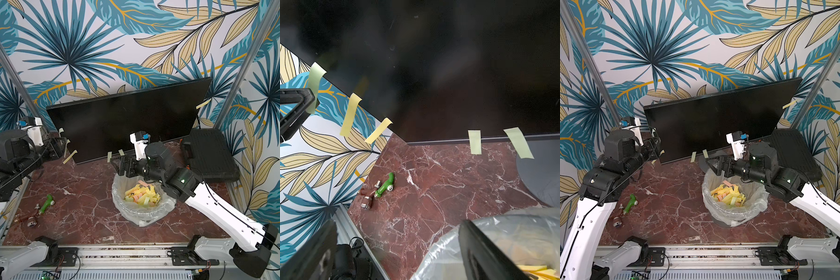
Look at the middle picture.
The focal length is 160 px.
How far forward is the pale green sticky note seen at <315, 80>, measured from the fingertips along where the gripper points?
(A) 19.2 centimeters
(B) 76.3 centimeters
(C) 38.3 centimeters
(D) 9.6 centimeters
(A) 19.2 centimeters
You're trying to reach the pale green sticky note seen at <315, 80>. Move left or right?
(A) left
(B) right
(A) left
